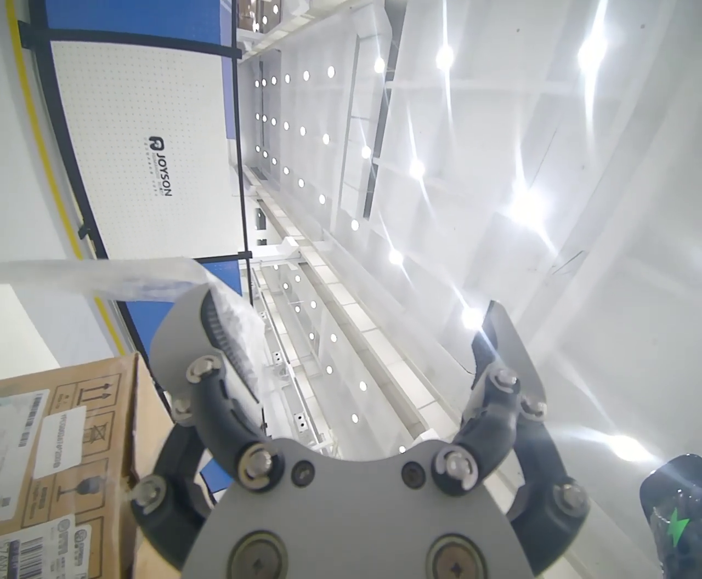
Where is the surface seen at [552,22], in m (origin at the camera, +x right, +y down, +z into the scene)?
(2.345, -3.248, 2.783)

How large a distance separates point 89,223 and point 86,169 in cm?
36.9

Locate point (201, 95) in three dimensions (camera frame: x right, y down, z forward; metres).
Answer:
(-1.055, -1.294, 1.667)

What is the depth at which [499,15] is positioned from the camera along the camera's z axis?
3213 mm

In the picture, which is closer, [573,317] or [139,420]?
[139,420]

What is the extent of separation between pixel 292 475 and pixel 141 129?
2363 millimetres

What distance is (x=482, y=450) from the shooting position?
6.2 centimetres

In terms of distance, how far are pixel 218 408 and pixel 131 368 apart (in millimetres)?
231

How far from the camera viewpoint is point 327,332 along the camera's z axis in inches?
295.63

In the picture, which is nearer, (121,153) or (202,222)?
(121,153)

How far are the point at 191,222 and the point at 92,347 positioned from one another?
44.30 inches

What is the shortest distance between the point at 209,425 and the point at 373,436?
24.275 ft

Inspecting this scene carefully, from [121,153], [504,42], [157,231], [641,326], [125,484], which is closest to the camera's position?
[125,484]

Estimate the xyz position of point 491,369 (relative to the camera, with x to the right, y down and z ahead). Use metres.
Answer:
(0.043, 0.026, 0.085)

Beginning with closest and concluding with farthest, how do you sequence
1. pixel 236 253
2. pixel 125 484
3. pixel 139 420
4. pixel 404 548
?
pixel 404 548 → pixel 125 484 → pixel 139 420 → pixel 236 253

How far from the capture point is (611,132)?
2.767 m

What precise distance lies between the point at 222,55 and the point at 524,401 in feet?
7.496

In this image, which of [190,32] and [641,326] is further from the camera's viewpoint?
[641,326]

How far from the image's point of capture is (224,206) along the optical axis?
209.3 centimetres

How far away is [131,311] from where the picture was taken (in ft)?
7.137

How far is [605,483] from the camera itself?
3.063 metres

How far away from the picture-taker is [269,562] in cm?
4.4

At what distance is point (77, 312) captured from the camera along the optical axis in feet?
5.285
